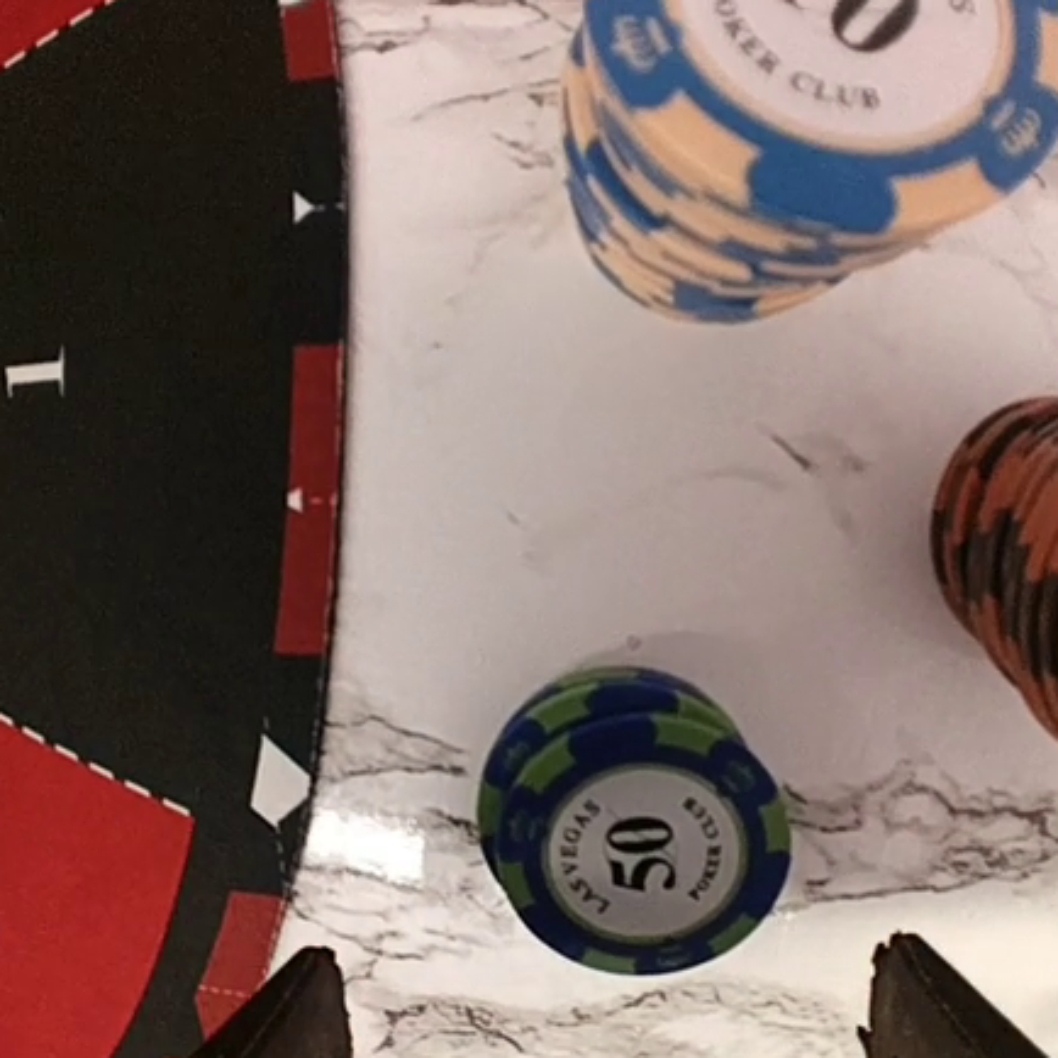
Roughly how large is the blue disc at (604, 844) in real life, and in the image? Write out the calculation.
Actual size ≈ 3.9 cm
Edge pixels: (496, 844), (788, 844)
Size in the image = 788 - 496 = 292 px
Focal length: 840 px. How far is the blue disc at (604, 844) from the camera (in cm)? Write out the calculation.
Distance from the camera = focal length × actual size / size in the image = 840 × 3.9 / 292 = 11.2 cm
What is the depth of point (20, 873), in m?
0.125
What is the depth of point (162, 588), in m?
0.116
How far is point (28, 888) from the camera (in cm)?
12.5
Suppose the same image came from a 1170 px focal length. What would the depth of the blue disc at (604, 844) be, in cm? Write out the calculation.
Distance from the camera = focal length × actual size / size in the image = 1170 × 3.9 / 292 = 15.6 cm
